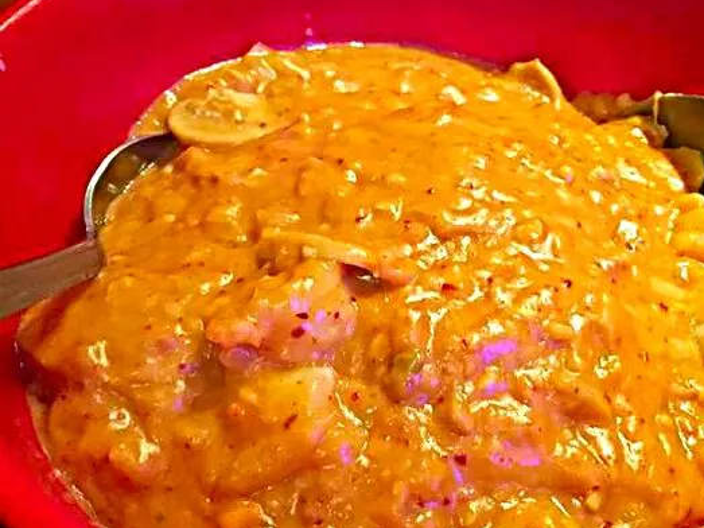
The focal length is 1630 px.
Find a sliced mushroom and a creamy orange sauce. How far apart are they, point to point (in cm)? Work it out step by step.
Sliced mushroom: at (224, 119), depth ≈ 54.4 cm
Creamy orange sauce: at (424, 364), depth ≈ 45.0 cm
Difference across the image ≈ 10.4 cm
Depth difference = 54.4 - 45.0 = 9.4 cm
Total distance = sqrt(difference across the image^2 + depth difference^2) = sqrt(10.4^2 + 9.4^2) = 14.0 cm
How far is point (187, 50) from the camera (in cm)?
57.5
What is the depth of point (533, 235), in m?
0.475
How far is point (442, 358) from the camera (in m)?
0.451
